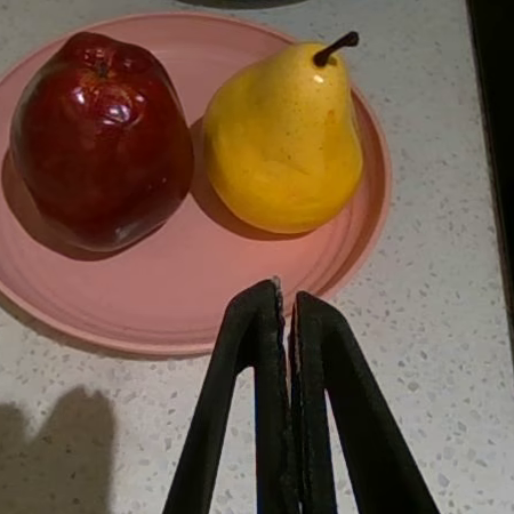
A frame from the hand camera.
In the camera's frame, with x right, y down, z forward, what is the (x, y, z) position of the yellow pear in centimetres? [3.0, -8.0, 29.3]
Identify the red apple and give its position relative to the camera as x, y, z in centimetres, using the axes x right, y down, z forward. [-3.9, -8.0, 27.2]
